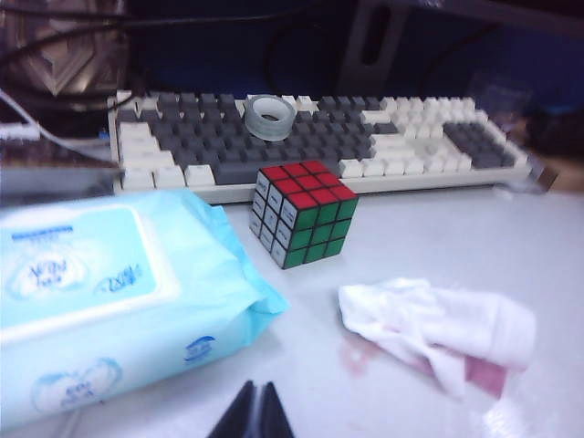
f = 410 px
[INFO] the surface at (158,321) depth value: 195 mm
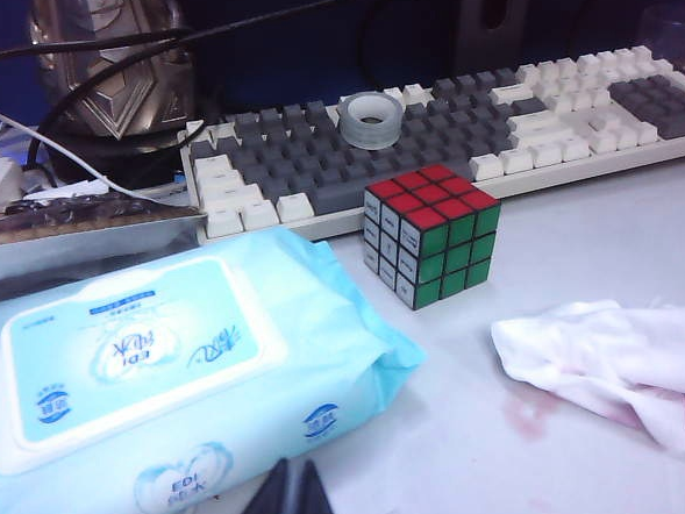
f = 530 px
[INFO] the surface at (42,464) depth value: 180 mm
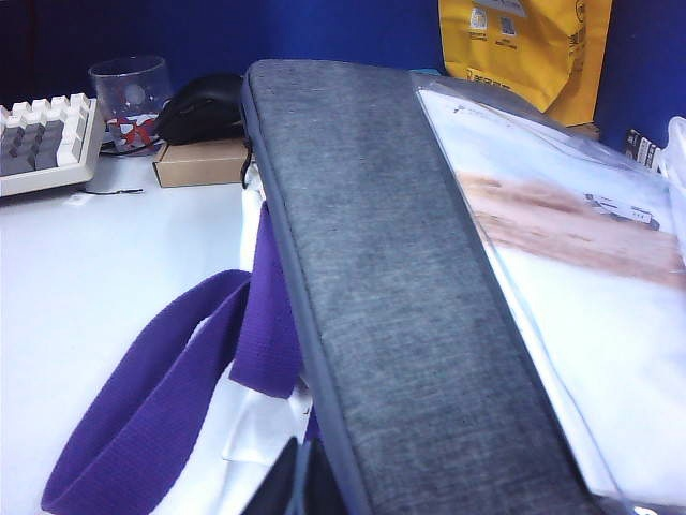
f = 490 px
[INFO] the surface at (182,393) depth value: 204 mm
